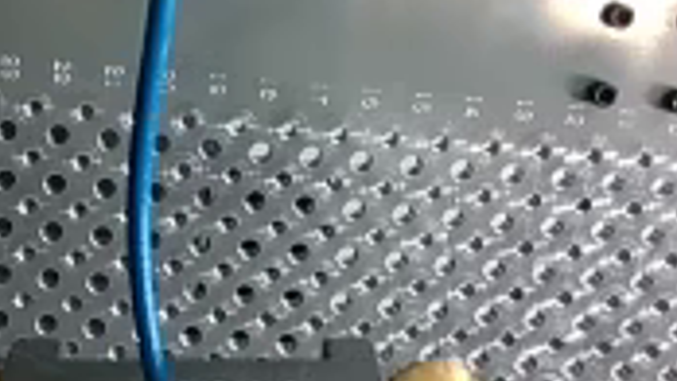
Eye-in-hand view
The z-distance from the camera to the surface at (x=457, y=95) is 46.4 centimeters.
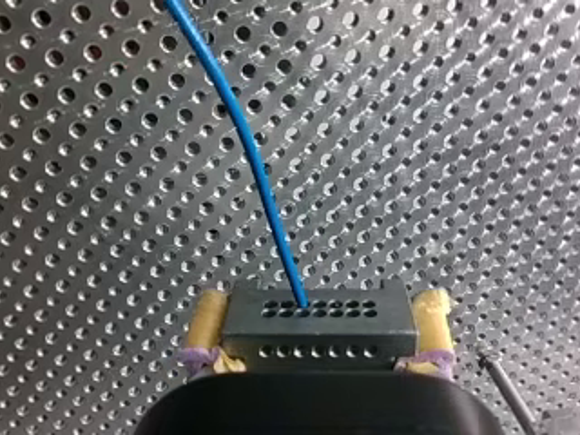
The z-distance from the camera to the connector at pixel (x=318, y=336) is 11.3 centimeters.
